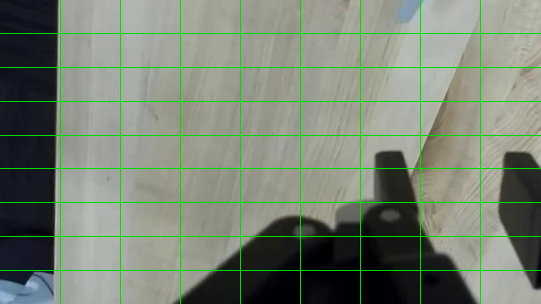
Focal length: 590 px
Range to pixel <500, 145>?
around 42.8 cm
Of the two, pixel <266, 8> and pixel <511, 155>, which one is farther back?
pixel <266, 8>
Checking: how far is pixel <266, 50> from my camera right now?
around 41.8 cm
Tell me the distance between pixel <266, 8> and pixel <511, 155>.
around 27.3 cm
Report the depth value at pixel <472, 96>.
around 40.9 cm
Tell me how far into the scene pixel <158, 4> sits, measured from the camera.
around 41.6 cm
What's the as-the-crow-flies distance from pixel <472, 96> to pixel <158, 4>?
around 23.0 cm
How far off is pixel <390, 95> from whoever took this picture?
around 42.0 cm
